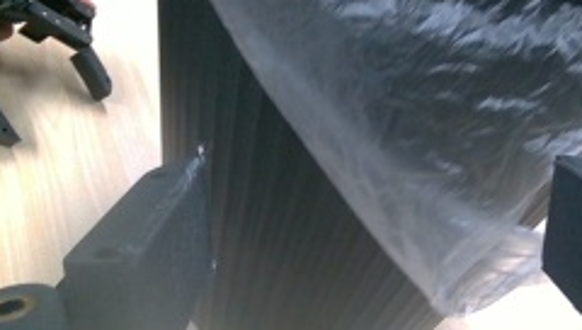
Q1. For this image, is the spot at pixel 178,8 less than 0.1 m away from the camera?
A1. nope

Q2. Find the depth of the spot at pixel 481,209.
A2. 13.6 cm

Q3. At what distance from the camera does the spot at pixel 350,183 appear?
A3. 14.8 cm

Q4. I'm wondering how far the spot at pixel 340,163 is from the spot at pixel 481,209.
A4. 4.0 cm

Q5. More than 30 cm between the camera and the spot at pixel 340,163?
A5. nope

